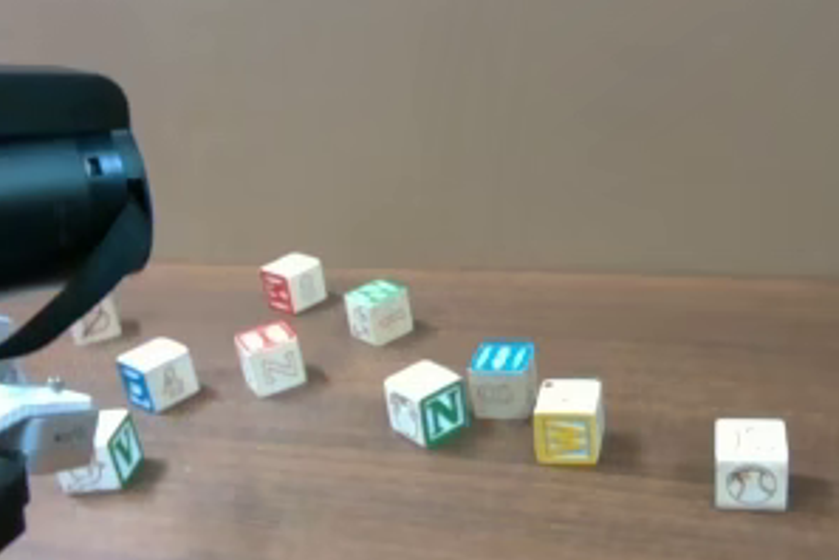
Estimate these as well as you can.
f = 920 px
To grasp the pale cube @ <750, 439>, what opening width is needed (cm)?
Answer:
3.0 centimeters.
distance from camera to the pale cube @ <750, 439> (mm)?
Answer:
398 millimeters.
